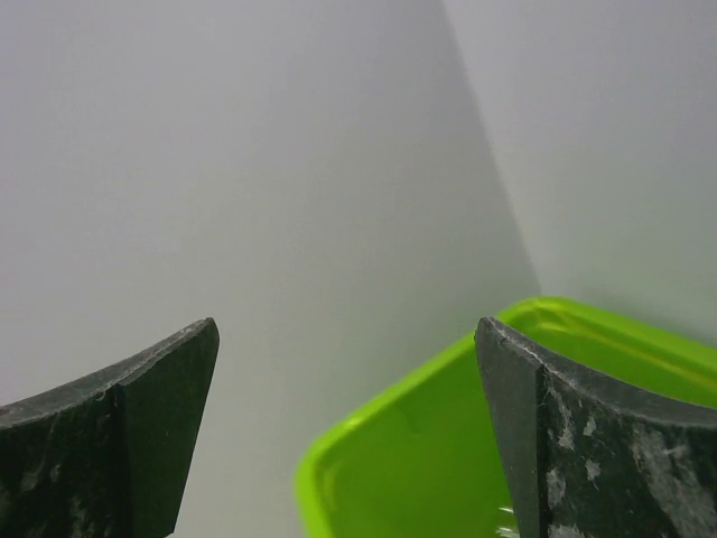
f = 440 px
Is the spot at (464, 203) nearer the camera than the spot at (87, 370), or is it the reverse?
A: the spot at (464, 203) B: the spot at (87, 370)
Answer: B
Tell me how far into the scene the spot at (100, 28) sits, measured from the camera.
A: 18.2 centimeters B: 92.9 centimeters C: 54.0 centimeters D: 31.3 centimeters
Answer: D
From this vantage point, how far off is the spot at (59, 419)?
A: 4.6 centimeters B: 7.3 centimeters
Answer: B
